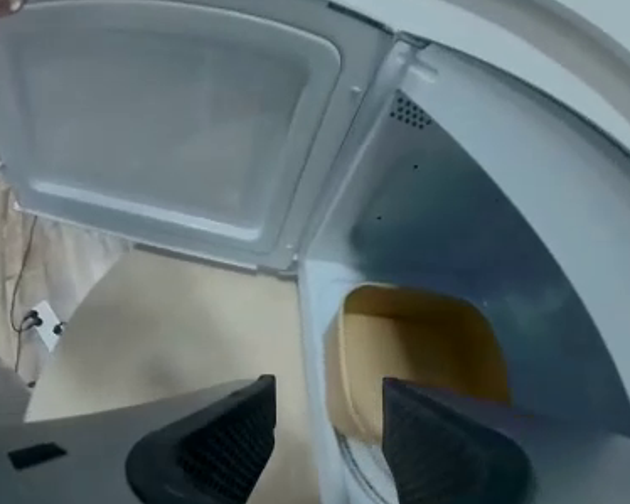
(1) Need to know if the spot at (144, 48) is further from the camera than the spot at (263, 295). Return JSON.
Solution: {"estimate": false}
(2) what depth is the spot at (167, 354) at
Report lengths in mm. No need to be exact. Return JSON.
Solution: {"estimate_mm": 205}
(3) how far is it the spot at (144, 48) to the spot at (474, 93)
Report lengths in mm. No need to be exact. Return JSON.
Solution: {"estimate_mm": 191}
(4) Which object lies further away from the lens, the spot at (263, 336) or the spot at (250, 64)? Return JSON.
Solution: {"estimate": "spot at (263, 336)"}
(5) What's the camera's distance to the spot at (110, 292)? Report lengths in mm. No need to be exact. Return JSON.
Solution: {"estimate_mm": 217}
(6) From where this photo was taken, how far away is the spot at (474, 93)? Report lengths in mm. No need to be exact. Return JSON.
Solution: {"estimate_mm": 81}
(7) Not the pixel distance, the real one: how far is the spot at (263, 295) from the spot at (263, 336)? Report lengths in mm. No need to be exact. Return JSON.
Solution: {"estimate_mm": 47}
